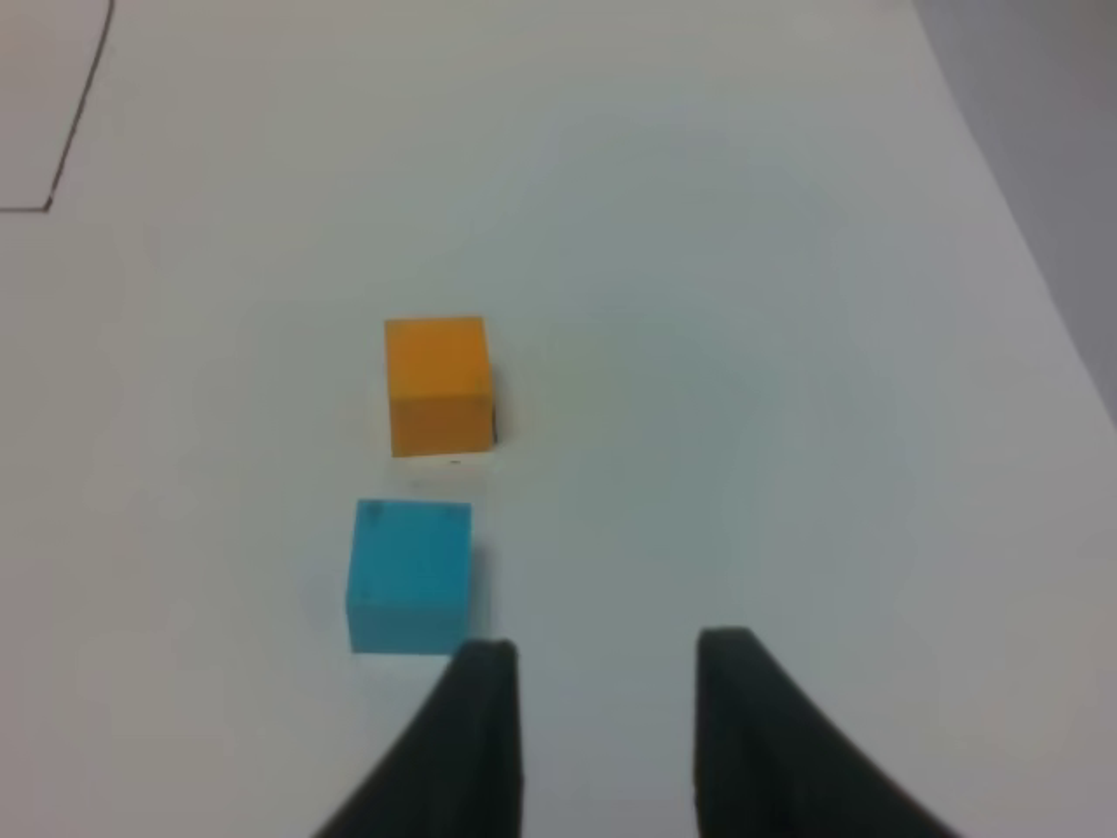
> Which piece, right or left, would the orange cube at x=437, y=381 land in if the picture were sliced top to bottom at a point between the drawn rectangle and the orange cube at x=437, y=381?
right
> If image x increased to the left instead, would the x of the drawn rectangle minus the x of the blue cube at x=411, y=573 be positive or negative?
positive
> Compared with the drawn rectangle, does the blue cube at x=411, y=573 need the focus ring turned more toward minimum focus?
yes
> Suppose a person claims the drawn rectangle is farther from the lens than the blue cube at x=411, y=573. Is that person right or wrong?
right
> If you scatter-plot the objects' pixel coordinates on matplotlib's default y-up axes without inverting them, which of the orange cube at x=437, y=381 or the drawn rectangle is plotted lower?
the drawn rectangle
